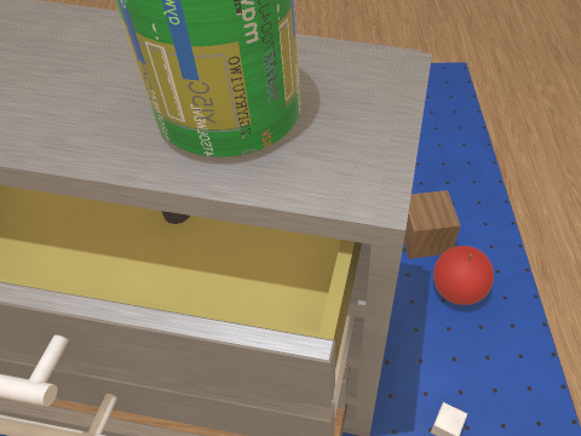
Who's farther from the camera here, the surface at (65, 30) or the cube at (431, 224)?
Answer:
The cube at (431, 224) lies farther out.
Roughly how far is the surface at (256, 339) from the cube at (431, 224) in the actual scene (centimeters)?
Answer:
roughly 42.4 cm
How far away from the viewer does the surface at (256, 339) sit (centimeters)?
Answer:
Its depth is about 26.0 cm.
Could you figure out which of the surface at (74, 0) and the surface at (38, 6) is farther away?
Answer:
It would be the surface at (74, 0).
